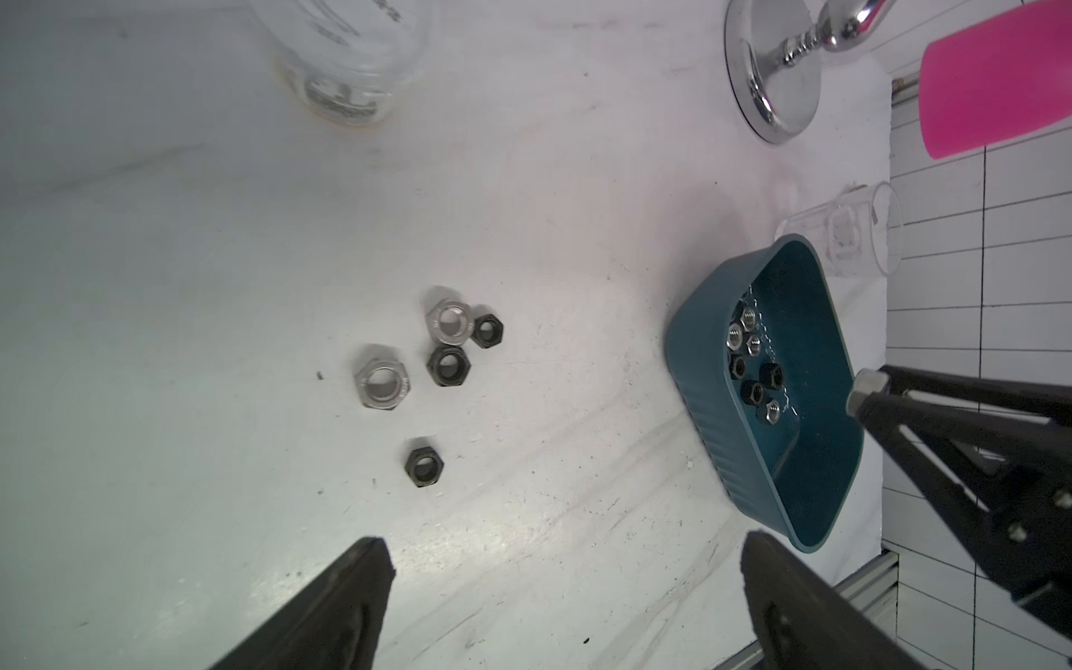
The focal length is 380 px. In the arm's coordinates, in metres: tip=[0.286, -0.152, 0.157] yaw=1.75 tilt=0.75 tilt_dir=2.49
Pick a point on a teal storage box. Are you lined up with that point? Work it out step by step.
Teal storage box: at (787, 466)
Where the gripper would land if lowered vertically: (414, 436)
Gap right in the image ≈ 0.373 m
Gap up in the image ≈ -0.077 m
Image right, in the arm's axes = (cos(yaw), sin(yaw)) = (cos(1.75), sin(1.75)) = (-0.178, 0.984)
Image up, in the arm's axes = (-sin(yaw), cos(yaw)) = (-0.984, -0.178)
Move = gap right × image right + gap up × image up = 0.373 × (-0.178, 0.984) + (-0.077) × (-0.984, -0.178) = (0.009, 0.381) m
New position = tip + move = (0.286, -0.152) + (0.009, 0.381) = (0.295, 0.229) m
Distance to move = √(0.009² + 0.381²) = 0.381 m
Lined up (within 0.02 m)? 0.381 ≥ 0.02, so no
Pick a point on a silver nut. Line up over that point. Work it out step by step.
Silver nut: at (448, 319)
Where the gripper would land if lowered vertically: (414, 436)
Gap right in the image ≈ 0.018 m
Gap up in the image ≈ 0.061 m
Image right, in the arm's axes = (cos(yaw), sin(yaw)) = (cos(1.75), sin(1.75)) = (-0.178, 0.984)
Image up, in the arm's axes = (-sin(yaw), cos(yaw)) = (-0.984, -0.178)
Move = gap right × image right + gap up × image up = 0.018 × (-0.178, 0.984) + 0.061 × (-0.984, -0.178) = (-0.063, 0.007) m
New position = tip + move = (0.286, -0.152) + (-0.063, 0.007) = (0.223, -0.145) m
Distance to move = √((-0.063)² + 0.007²) = 0.063 m
Lined up before moving (within 0.02 m)? 0.063 ≥ 0.02, so no
